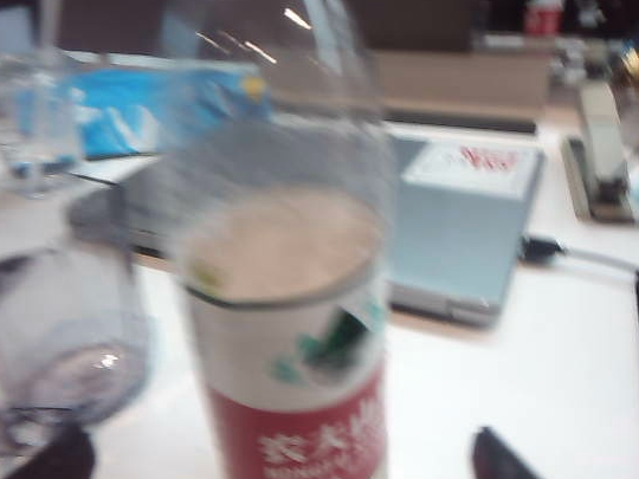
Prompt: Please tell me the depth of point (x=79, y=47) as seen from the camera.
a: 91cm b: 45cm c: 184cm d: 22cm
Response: a

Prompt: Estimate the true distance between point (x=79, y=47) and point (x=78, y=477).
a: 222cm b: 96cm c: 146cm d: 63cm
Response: b

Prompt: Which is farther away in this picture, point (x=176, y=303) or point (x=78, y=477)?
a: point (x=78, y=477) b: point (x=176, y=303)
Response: b

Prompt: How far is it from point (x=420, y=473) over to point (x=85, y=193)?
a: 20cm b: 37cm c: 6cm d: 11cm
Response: a

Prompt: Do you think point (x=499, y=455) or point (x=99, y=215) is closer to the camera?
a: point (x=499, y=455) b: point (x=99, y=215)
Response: a

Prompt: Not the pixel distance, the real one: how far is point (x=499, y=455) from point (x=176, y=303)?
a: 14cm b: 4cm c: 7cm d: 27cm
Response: d

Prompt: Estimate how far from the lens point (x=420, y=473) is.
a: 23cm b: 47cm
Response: a

